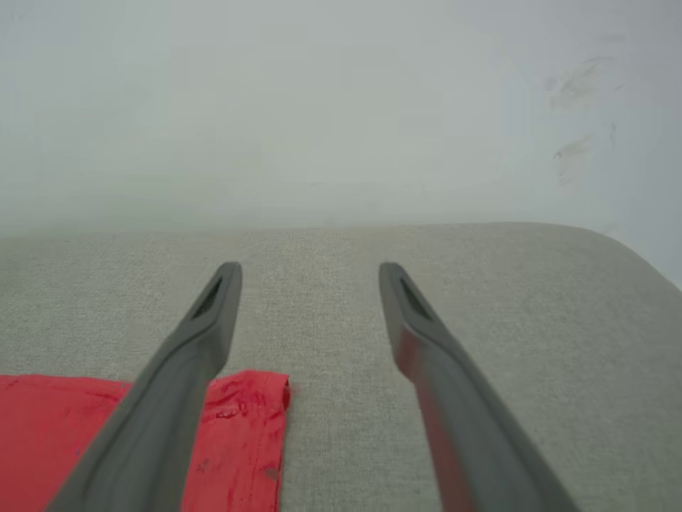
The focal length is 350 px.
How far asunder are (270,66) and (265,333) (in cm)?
35.8

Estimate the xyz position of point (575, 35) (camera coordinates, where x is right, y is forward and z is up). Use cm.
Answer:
(28.9, 43.9, 27.3)

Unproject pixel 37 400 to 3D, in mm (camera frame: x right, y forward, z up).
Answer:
(-202, 206, -97)

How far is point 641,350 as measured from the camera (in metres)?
0.266

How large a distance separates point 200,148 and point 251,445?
17.43 inches

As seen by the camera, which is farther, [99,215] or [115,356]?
[99,215]

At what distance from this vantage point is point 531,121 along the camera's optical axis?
1.641 ft

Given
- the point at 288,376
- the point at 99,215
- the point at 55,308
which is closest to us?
the point at 288,376

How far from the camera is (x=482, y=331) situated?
0.272 meters

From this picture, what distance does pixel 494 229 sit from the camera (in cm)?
41.2

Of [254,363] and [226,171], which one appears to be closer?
[254,363]

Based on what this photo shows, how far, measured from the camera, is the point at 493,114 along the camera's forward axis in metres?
0.493

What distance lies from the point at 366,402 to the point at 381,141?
0.389 meters

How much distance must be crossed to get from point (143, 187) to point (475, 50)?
52.2cm

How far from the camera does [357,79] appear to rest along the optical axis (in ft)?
1.502

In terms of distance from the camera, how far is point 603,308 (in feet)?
0.985

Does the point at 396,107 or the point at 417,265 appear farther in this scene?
the point at 396,107

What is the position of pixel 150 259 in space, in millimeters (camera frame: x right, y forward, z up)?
(-201, 348, -4)

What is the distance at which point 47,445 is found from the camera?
7.37 inches

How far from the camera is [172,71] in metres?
0.438

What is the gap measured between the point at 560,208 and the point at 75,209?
2.680 ft

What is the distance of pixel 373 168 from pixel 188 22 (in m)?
0.314

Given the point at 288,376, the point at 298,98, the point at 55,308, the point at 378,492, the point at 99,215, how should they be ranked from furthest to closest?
the point at 99,215 → the point at 298,98 → the point at 55,308 → the point at 288,376 → the point at 378,492
